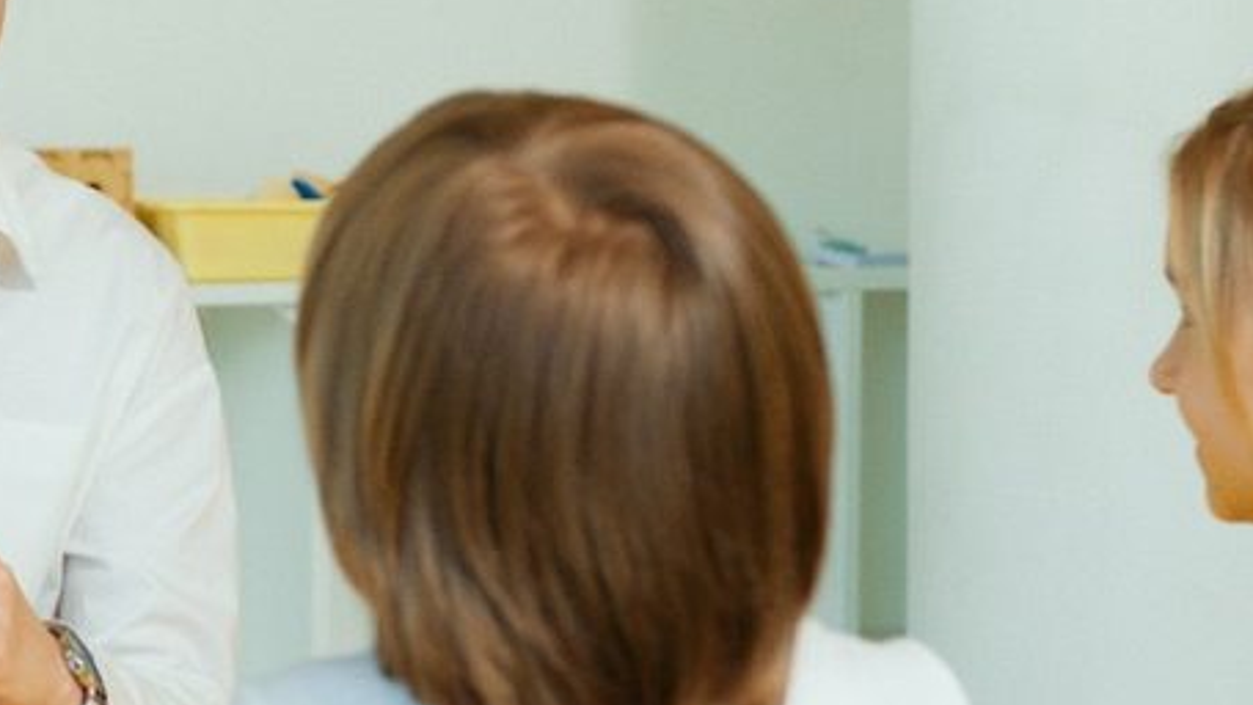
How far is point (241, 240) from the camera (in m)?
4.246
